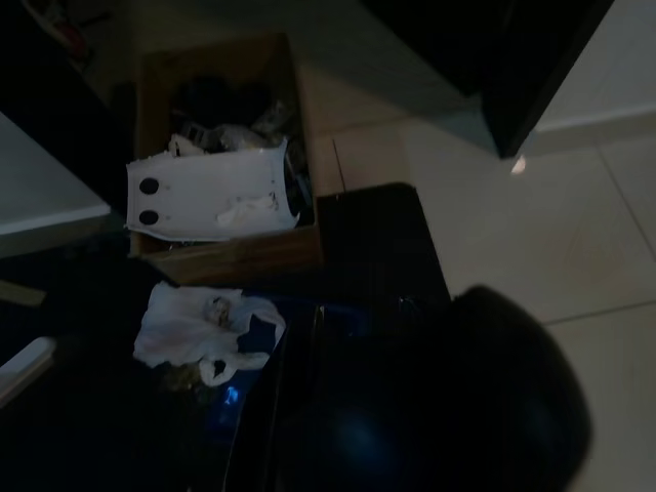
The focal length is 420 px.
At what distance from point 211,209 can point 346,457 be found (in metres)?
0.66

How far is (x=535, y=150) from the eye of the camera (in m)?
0.86

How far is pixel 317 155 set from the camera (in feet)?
2.92

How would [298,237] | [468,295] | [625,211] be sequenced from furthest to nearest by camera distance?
1. [625,211]
2. [298,237]
3. [468,295]

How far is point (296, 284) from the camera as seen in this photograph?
0.77m

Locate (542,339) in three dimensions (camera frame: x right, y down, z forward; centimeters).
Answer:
(5.4, 2.5, 10.3)

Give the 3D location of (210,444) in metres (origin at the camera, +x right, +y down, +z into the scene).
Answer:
(-0.186, 0.332, 0.671)

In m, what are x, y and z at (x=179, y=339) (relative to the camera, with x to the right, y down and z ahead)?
(-0.247, 0.170, 0.704)

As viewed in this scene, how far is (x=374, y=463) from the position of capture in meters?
0.08

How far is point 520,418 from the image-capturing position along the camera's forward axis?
8.0 centimetres

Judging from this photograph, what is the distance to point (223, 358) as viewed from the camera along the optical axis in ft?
2.27

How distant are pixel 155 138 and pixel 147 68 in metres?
0.15

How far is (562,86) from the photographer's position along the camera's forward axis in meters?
0.72

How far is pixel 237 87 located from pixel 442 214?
0.51 m

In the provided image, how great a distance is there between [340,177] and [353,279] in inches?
8.87

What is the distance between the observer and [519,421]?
7.9 cm

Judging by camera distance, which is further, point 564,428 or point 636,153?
point 636,153

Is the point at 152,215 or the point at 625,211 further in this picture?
the point at 625,211

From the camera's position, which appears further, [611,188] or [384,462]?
[611,188]

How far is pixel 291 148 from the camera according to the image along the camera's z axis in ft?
2.40

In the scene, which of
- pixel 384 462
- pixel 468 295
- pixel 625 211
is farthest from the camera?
pixel 625 211

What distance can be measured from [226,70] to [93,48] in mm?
438

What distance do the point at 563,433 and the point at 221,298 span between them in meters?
0.72
